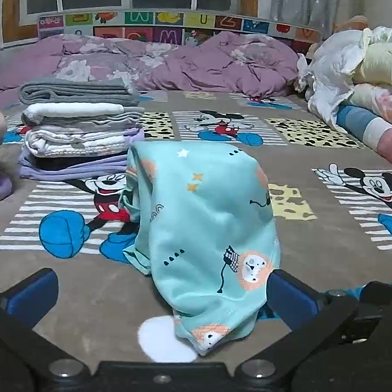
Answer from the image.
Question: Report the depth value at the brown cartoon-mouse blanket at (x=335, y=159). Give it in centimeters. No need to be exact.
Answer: 83 centimeters from the camera.

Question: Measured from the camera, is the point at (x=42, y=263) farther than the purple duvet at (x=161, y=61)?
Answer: no

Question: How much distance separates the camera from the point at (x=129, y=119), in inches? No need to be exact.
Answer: 26 inches or so.

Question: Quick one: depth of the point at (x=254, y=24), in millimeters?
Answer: 1721 millimeters from the camera.

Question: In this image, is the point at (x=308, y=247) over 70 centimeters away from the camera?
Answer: no

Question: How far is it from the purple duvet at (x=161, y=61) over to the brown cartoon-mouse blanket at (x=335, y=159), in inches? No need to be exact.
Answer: Somewhere around 41 inches.

